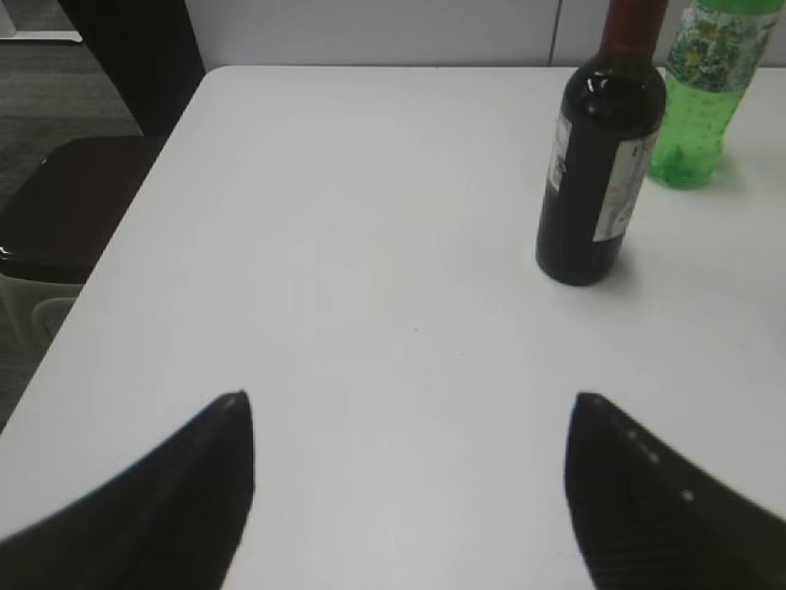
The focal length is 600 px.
Q1. Compared with the jaws, is the bottle @ (615, 95) on the left or the right?
A1. right

Q2. What distance along the pointing axis separates the jaws from the bottle @ (615, 95), in cm? No need to be exact.
A2. 24

Q3. vertical distance from gripper axis to the bottle @ (615, 95) (tool frame), in cm? No need to be exact. Use signs: + is down.
A3. -5

